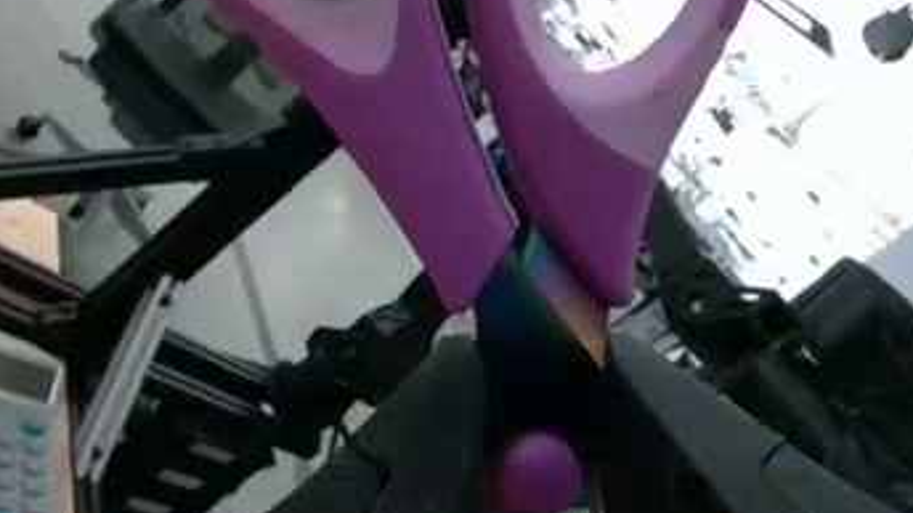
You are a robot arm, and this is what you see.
**Question:** Guess how far the pivot at pixel column 537, row 439 is from the lens. Tell me briefly.
**Answer:** Roughly 9.3 cm from the viewpoint.

